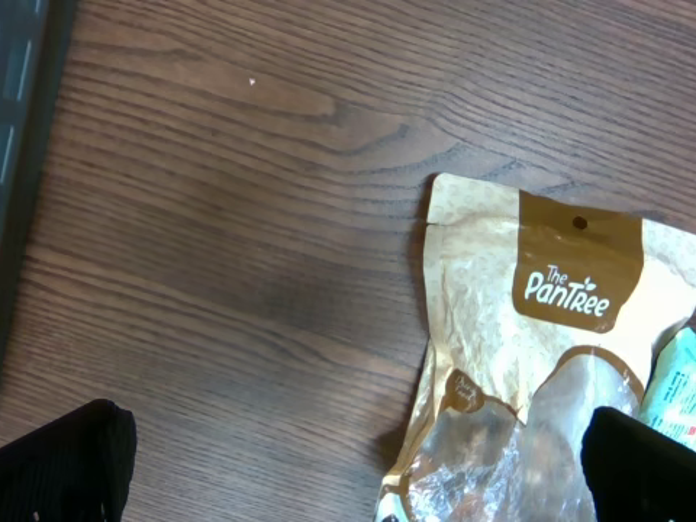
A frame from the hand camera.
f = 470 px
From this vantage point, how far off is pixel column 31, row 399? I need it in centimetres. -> 27.1 centimetres
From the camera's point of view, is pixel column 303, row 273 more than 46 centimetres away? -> no
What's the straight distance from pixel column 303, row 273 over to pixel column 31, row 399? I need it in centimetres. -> 17.5 centimetres
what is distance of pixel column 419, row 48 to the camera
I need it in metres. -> 0.239 metres
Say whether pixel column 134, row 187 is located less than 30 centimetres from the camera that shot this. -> yes
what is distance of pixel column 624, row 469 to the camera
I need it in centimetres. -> 8.1 centimetres
